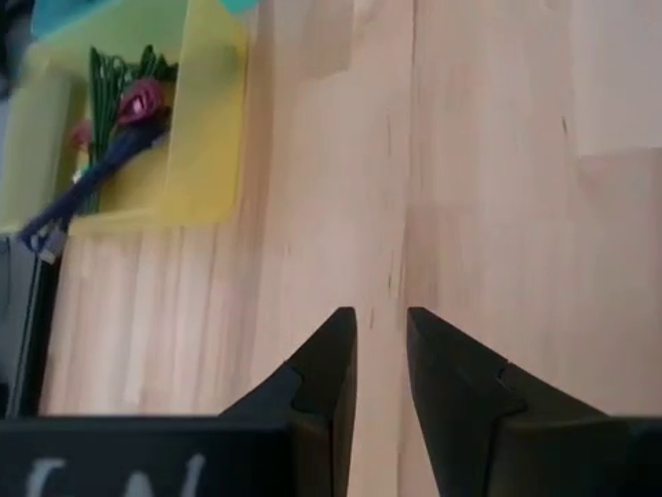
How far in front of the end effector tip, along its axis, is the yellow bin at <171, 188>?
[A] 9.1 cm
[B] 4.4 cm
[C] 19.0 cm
[C]

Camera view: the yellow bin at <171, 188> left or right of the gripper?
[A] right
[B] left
[B]

